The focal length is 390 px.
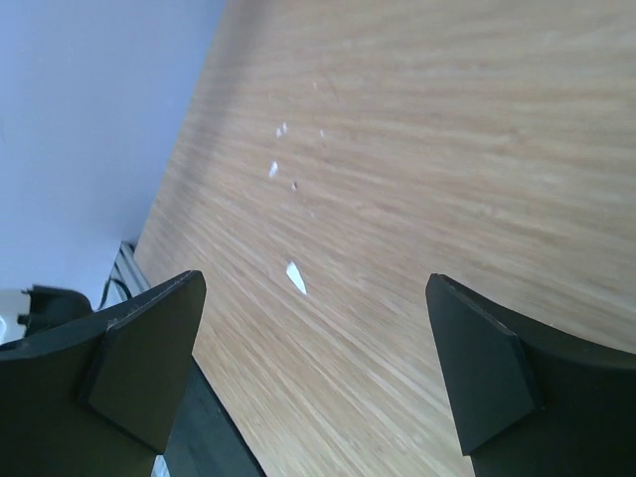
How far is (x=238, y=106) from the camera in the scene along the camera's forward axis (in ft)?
1.64

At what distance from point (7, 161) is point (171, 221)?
292 mm

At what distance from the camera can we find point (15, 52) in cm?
57.7

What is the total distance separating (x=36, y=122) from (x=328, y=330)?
2.030 feet

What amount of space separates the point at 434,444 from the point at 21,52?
743 millimetres

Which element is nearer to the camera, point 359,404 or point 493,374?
point 493,374

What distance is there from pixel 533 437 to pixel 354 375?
18.7 centimetres

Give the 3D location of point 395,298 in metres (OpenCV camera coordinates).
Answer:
(0.048, 0.038, 0.246)

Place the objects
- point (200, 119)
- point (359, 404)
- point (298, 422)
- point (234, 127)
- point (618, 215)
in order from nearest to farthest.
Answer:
point (618, 215)
point (359, 404)
point (298, 422)
point (234, 127)
point (200, 119)

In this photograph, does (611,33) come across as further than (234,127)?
No

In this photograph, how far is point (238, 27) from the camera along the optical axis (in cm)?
57.6

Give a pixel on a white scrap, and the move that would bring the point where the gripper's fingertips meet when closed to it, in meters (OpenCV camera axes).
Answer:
(295, 278), offset (-0.017, 0.016, 0.176)

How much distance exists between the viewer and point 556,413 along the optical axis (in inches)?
2.71

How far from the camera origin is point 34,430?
2.54 inches

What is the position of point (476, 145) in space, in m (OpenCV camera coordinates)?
(0.093, -0.055, 0.229)

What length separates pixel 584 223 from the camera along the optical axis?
0.18 metres

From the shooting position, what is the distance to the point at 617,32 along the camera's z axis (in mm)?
187

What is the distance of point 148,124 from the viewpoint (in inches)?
27.52
